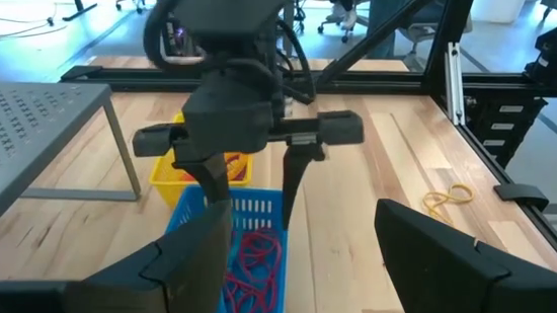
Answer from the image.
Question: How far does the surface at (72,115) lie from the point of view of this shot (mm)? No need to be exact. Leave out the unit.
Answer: 281

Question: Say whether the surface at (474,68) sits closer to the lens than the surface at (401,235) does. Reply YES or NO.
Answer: NO

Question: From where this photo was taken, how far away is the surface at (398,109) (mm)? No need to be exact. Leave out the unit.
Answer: 614

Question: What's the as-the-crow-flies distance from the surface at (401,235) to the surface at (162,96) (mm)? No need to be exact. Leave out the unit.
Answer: 626

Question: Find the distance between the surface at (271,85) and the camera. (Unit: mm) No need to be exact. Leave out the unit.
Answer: 212

